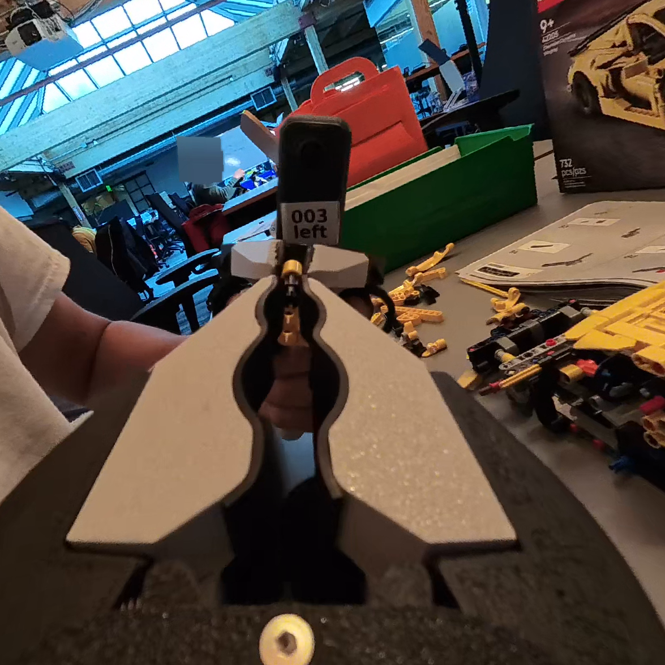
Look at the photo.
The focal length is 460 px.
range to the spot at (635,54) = 48 centimetres
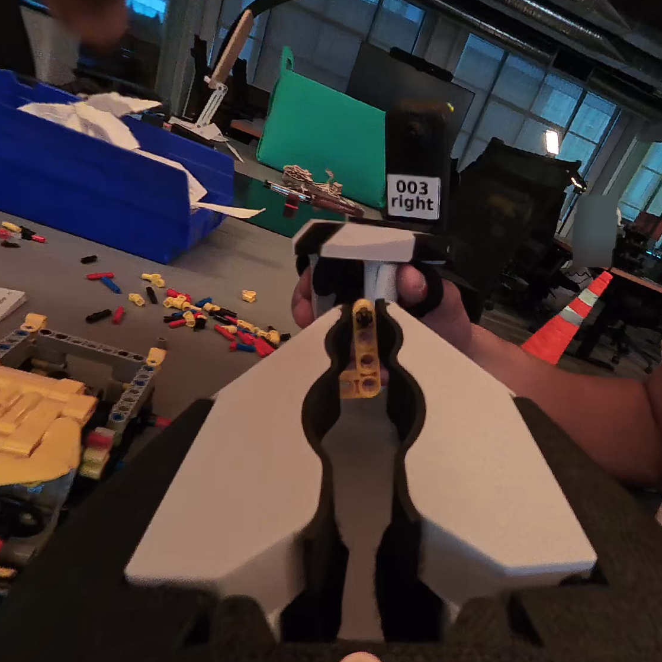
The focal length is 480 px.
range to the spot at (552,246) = 364 centimetres
